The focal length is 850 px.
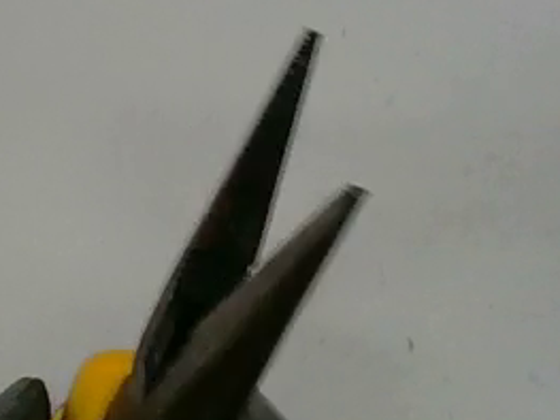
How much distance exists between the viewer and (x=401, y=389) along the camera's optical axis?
0.285m

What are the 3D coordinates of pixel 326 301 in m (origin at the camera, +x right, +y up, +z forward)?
(0.017, -0.034, 0.316)

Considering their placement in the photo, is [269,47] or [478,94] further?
[269,47]

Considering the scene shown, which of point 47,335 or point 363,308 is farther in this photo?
point 47,335

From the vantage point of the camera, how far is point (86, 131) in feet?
1.524

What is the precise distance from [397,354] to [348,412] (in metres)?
0.028

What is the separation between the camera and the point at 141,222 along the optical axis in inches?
16.10

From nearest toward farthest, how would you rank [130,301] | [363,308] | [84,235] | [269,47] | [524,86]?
1. [524,86]
2. [363,308]
3. [269,47]
4. [130,301]
5. [84,235]

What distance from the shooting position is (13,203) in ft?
1.664

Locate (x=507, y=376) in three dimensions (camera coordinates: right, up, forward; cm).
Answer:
(6.8, -5.0, 26.0)

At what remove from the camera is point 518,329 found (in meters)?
0.262

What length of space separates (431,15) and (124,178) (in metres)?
0.182

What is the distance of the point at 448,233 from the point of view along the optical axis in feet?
0.942

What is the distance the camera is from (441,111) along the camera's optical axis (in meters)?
0.301

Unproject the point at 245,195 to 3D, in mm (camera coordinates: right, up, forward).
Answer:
(-6, 2, 136)

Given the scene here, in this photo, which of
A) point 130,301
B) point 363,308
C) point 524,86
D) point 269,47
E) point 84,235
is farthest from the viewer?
point 84,235

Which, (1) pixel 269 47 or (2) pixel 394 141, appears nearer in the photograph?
(2) pixel 394 141

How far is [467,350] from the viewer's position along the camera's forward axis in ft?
0.890

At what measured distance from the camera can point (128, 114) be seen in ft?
1.436

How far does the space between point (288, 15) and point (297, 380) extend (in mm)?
154

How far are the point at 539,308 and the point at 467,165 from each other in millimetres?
55

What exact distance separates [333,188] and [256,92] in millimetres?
68
